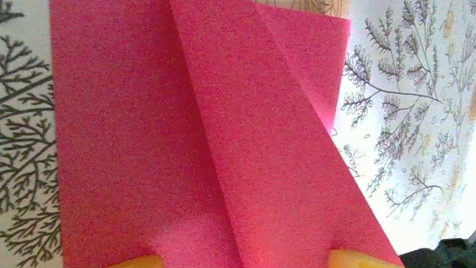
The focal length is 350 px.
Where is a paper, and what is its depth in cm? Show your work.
Position in the image: (141, 190)
Edge pixels: (58, 153), (329, 137)
Apparent size = sqrt((329 - 58)^2 + (153 - 137)^2) = 271 px
Physical size: about 6.0 cm
Distance from the camera = focal length * physical size / apparent size = 350 * 6.0 / 271 = 7.7 cm
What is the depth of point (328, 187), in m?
0.089
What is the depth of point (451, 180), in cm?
27.2
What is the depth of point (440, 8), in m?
0.179
